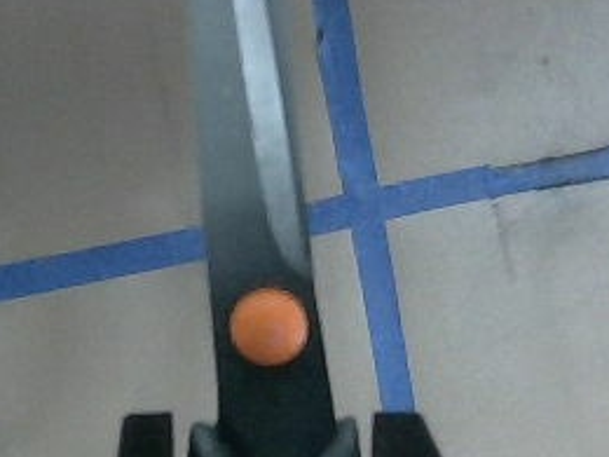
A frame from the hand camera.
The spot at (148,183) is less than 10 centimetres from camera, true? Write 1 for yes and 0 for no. 0
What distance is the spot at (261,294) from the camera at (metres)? Maybe 0.146 metres.
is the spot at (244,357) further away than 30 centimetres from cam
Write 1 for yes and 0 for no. 0
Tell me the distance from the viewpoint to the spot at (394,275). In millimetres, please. Maybe 314 millimetres.
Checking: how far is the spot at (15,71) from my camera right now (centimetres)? Close to 28.4 centimetres.
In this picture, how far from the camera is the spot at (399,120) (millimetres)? The spot at (399,120) sits about 308 millimetres away.
